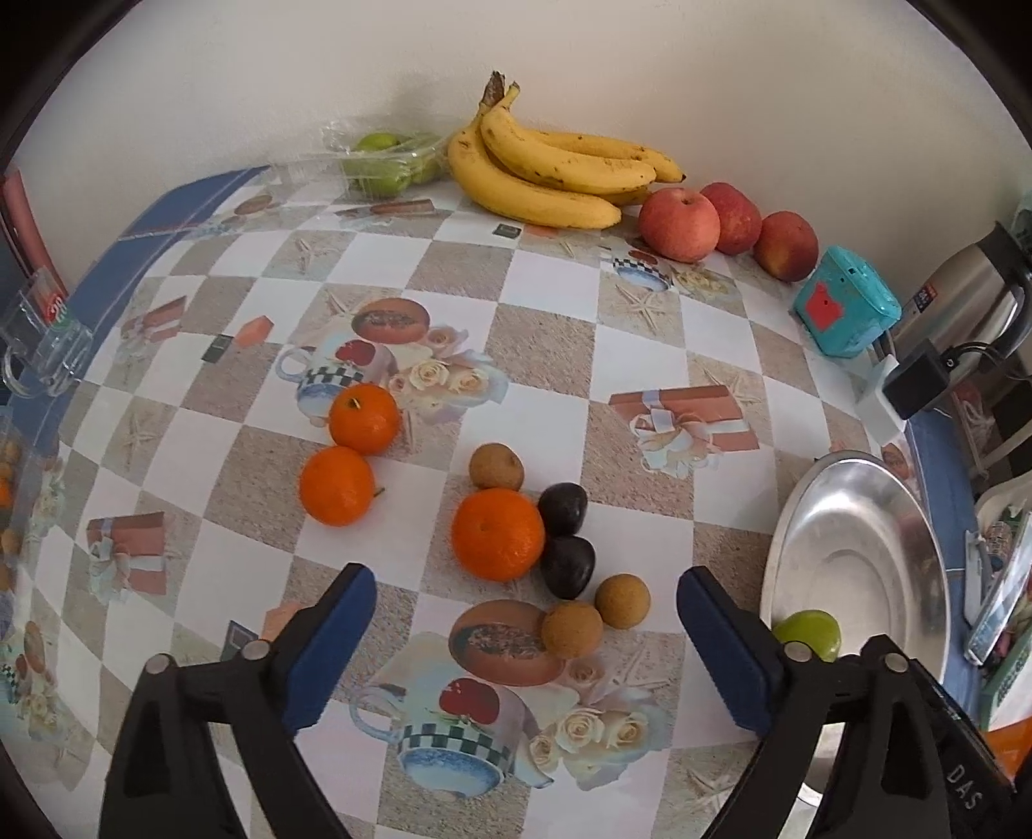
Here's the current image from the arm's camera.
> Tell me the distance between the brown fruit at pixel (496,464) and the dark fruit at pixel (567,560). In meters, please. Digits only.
0.054
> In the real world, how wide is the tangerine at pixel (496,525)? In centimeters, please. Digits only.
3.9
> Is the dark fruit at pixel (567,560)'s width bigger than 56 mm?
no
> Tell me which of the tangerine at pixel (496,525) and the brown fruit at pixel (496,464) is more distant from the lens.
brown fruit
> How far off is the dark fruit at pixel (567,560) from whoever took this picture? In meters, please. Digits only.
0.164
